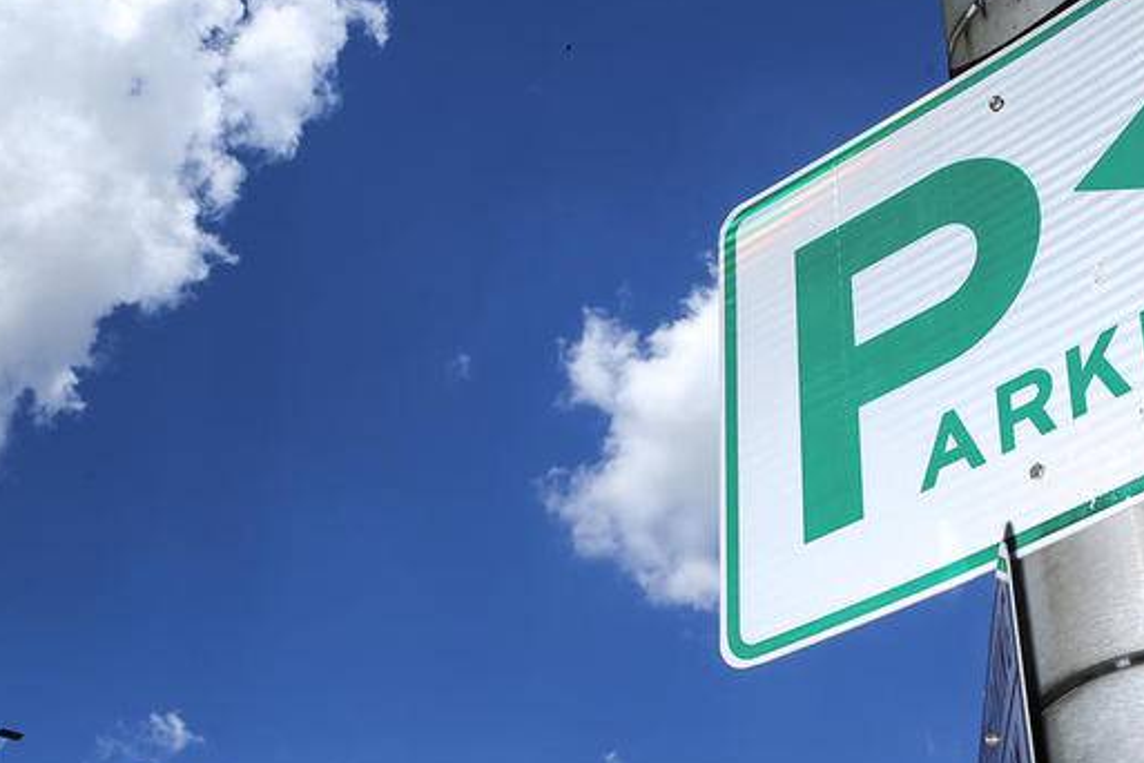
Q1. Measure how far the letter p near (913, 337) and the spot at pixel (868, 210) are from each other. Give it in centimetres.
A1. about 24cm

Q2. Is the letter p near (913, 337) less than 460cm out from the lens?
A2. yes

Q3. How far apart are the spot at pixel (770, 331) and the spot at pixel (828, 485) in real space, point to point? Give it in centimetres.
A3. about 29cm

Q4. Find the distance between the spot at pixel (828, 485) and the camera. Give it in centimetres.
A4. about 250cm

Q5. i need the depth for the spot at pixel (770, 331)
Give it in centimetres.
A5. about 272cm

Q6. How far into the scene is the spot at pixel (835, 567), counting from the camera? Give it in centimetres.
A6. about 244cm

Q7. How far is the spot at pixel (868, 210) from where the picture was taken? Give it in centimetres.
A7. about 265cm

